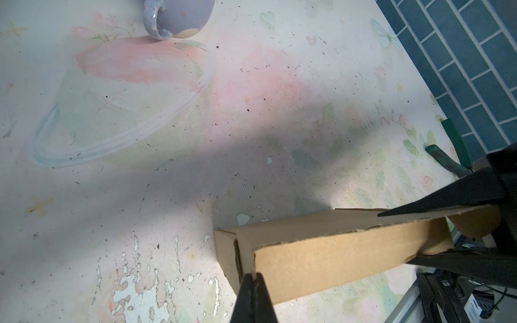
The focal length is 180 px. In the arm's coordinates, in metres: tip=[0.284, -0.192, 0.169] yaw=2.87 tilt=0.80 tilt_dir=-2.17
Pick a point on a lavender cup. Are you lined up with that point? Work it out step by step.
Lavender cup: pixel (179, 17)
Where the gripper would land if lowered straight down: (211, 251)
Error right in the picture ≈ -0.066 m
Error up in the picture ≈ 0.290 m
Picture right, in the arm's axes = (cos(yaw), sin(yaw)) = (cos(2.87), sin(2.87)) = (-0.963, 0.268)
Picture up, in the arm's axes = (-sin(yaw), cos(yaw)) = (-0.268, -0.963)
Move = error right × picture right + error up × picture up = -0.066 × (-0.963, 0.268) + 0.290 × (-0.268, -0.963) = (-0.014, -0.297) m
Goal = tip + move = (0.284, -0.192) + (-0.014, -0.297) = (0.270, -0.489) m
Length of the move = √((-0.014)² + (-0.297)²) = 0.297 m
Lined up (within 0.02 m)? 0.297 ≥ 0.02, so no
